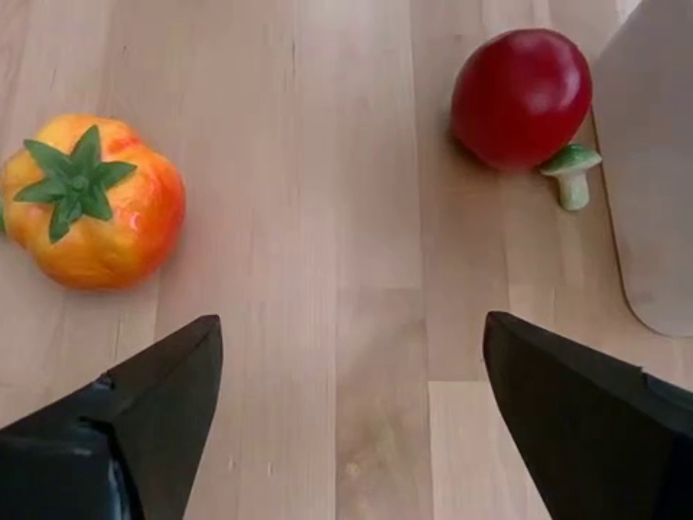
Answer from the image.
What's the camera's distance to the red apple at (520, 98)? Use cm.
around 24.0 cm

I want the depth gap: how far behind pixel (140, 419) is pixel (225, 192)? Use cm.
around 19.2 cm

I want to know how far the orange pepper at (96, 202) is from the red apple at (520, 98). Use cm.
around 20.3 cm

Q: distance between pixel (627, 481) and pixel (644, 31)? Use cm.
around 27.1 cm

